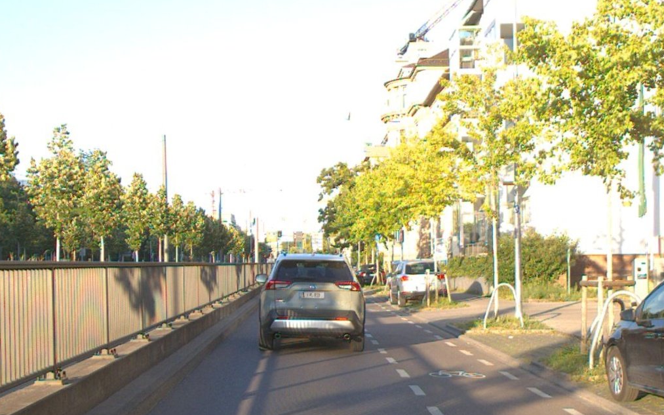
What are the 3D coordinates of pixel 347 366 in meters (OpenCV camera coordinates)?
(0.23, 2.23, 15.55)

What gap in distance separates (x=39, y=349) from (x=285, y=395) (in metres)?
4.12

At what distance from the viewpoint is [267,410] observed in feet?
36.1

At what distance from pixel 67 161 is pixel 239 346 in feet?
74.9

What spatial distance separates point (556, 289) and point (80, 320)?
27570 mm

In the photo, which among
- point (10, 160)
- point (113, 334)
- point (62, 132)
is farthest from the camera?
point (62, 132)

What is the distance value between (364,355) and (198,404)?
647 cm

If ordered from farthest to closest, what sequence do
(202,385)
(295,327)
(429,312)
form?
(429,312) > (295,327) > (202,385)

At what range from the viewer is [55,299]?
906 cm

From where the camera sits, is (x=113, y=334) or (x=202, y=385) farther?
(x=202, y=385)

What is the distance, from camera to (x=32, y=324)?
331 inches

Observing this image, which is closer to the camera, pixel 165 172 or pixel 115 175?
pixel 115 175

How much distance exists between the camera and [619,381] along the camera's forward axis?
11913mm

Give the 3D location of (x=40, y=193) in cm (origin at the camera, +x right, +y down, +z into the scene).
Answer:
(-1105, -51, 4027)

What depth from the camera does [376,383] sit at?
13.3m

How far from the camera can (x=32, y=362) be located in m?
8.28

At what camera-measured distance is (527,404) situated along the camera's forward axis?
1151cm

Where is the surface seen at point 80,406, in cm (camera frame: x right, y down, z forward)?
(-220, 165, 915)

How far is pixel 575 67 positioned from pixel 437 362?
4.74 meters

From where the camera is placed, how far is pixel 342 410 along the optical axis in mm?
10940

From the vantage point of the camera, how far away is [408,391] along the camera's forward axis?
12.6 m

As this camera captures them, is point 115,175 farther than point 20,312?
Yes

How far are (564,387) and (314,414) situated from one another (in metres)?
4.16
